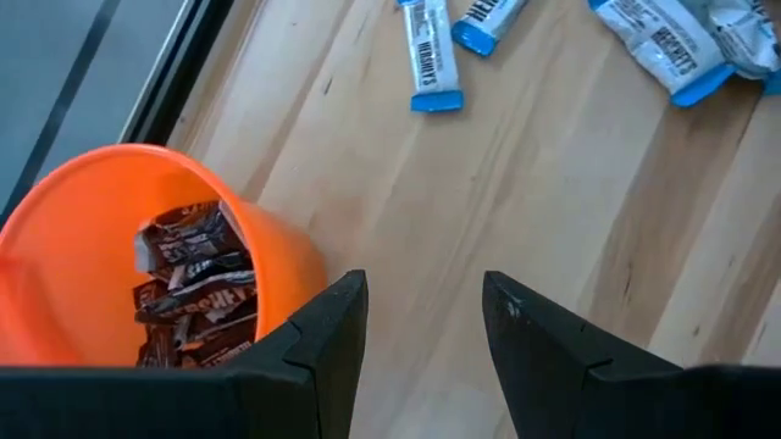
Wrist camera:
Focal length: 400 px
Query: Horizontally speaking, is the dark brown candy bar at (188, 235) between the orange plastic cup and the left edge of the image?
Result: no
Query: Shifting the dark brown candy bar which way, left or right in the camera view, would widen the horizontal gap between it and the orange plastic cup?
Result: right
